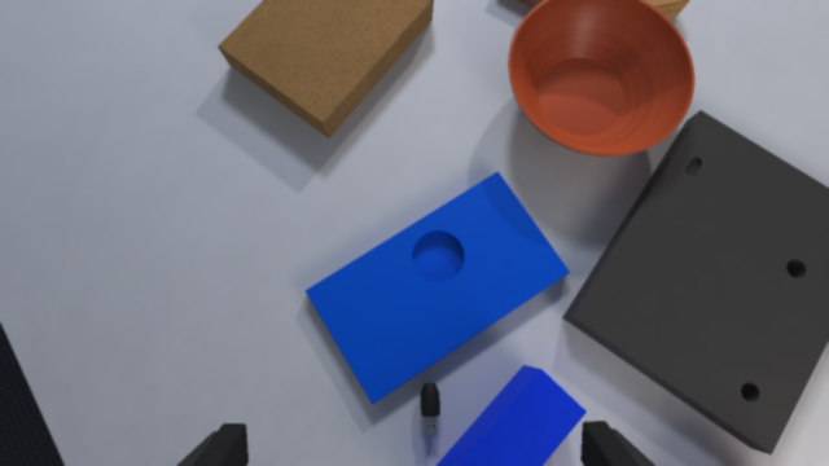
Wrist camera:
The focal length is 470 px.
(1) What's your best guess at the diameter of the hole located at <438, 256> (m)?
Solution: 0.037 m
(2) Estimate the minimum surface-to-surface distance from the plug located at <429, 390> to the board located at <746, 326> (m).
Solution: 0.100 m
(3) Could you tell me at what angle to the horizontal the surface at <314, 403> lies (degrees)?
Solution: 0°
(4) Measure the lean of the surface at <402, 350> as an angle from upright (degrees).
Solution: 90°
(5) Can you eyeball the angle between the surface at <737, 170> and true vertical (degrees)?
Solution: 90°
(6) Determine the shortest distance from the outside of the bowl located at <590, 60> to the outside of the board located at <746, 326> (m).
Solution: 0.021 m
